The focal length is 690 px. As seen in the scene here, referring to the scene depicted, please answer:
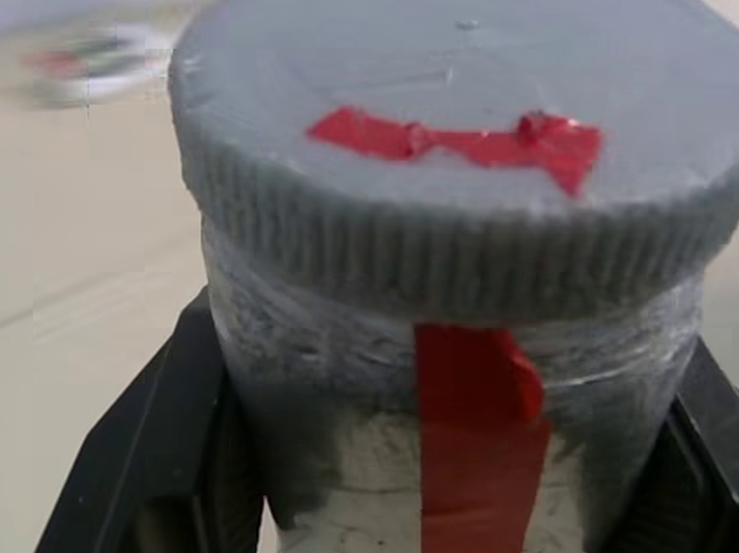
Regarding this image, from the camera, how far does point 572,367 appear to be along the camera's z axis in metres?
0.05

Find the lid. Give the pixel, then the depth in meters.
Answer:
(474, 122), 0.053 meters

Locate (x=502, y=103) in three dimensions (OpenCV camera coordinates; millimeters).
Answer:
(10, -14, 54)

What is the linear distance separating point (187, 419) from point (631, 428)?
3.9 centimetres

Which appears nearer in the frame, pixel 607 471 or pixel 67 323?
pixel 607 471

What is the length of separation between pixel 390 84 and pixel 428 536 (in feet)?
0.13

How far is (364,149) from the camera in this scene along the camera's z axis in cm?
5.1

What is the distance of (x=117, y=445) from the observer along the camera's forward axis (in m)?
0.06

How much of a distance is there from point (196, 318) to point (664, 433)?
48 mm

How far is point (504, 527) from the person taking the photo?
2.46 inches

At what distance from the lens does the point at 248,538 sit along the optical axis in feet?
0.24

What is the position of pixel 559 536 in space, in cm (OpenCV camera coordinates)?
(1.8, 2.5, 6.6)

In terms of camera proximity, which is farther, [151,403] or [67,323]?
[67,323]

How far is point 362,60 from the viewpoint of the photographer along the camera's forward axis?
57mm

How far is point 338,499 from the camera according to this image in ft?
0.21

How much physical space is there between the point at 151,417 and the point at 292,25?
0.124ft

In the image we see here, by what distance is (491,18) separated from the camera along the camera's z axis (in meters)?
0.06
